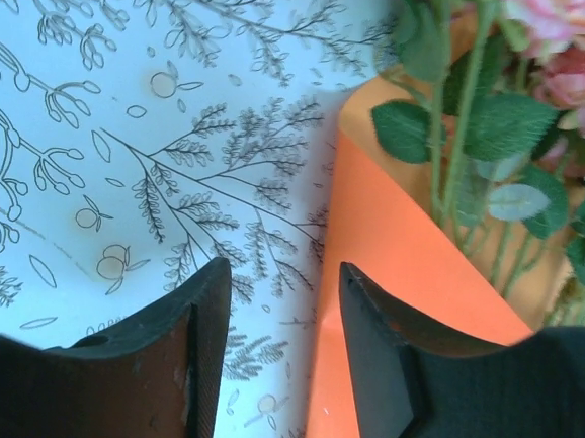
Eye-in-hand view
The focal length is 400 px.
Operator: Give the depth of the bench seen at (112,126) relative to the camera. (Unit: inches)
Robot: Around 5.3 in.
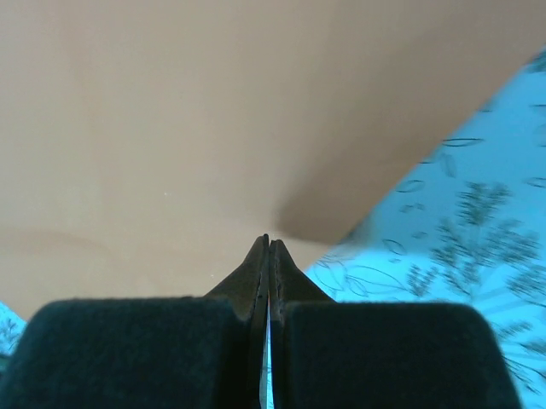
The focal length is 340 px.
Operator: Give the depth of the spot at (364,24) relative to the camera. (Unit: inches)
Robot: Around 4.4 in.
